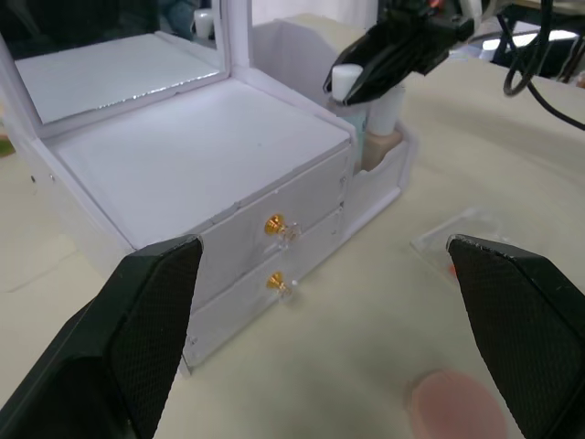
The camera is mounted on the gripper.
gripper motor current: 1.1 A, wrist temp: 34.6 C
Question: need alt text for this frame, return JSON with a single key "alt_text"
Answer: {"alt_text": "Wrist camera view of a white vanity organizer with a mirror and drawers on a pale tabletop, with a second black gripper reaching in at the top"}

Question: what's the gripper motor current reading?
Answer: 1.1 A

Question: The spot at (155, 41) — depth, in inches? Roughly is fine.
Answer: 13

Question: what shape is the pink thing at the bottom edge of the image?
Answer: It looks rounded, like a disc or oval partly cut off by the frame.

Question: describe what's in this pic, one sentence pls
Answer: Two dark gripper fingers frame a white tabletop organizer with a mirror and two drawers, while another black gripper is at the white-capped containers in its side compartment.

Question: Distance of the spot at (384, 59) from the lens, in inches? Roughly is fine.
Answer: 10

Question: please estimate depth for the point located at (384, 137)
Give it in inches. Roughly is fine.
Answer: 13

